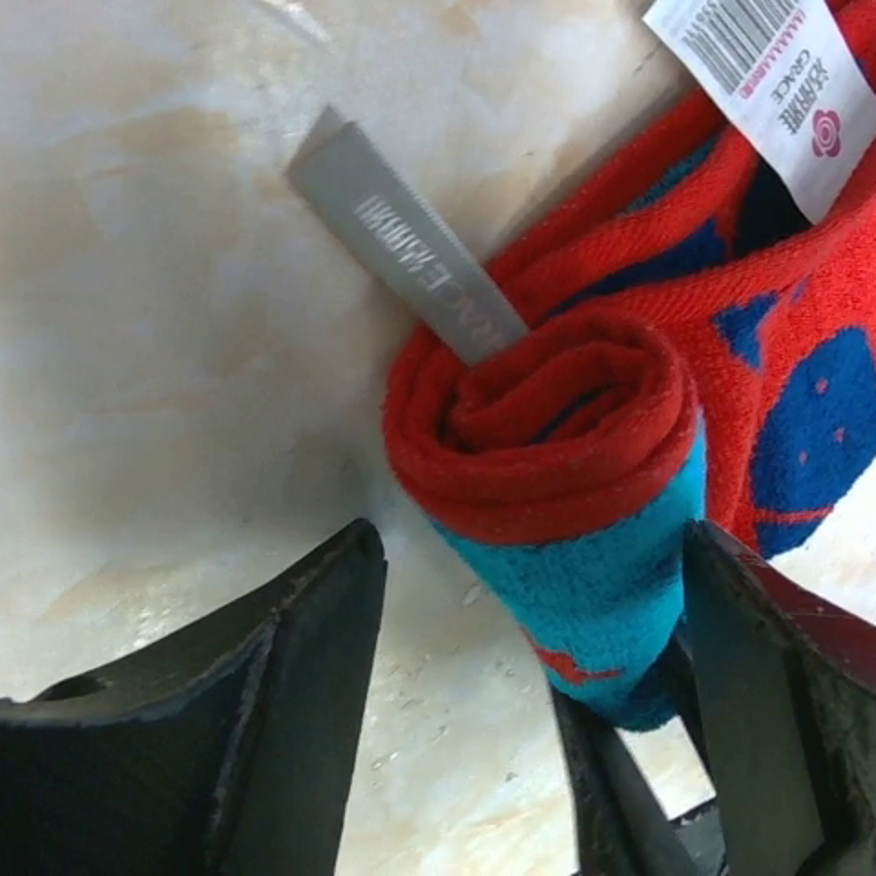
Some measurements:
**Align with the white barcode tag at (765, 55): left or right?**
right

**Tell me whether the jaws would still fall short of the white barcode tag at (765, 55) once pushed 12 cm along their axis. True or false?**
false

